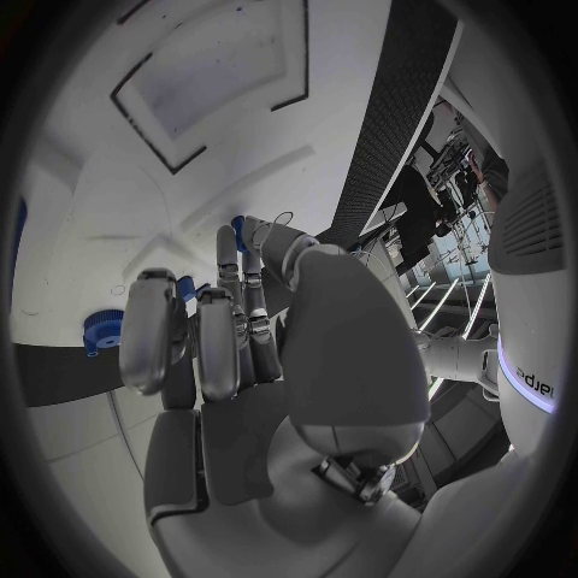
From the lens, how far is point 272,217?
0.508 ft

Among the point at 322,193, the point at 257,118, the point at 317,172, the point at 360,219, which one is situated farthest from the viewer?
the point at 360,219

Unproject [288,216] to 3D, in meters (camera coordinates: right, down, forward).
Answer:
(0.004, -0.061, 0.167)

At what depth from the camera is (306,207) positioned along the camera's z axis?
0.174 meters

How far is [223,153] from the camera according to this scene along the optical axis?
7.8 centimetres

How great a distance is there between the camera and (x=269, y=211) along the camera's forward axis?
145mm

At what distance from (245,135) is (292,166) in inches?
1.89

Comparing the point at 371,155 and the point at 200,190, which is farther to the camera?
the point at 371,155

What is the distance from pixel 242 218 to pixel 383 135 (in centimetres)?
16.2

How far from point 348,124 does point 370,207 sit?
0.756 feet

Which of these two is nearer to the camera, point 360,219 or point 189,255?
point 189,255

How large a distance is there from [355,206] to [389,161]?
0.293 feet

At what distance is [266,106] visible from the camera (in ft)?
0.211

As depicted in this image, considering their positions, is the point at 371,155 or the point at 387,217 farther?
the point at 387,217

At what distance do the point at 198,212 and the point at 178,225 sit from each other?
0.058 ft

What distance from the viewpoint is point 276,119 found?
0.244 feet

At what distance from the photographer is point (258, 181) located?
107 millimetres

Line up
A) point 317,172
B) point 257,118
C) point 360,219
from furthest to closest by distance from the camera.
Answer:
point 360,219, point 317,172, point 257,118

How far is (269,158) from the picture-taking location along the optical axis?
9.6cm

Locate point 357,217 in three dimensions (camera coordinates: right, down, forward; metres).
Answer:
(0.148, -0.116, 0.303)

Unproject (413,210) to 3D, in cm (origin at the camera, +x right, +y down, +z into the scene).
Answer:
(87.3, -42.2, 84.9)

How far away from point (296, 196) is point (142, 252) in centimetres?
14.3

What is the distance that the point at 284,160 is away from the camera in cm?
10.4
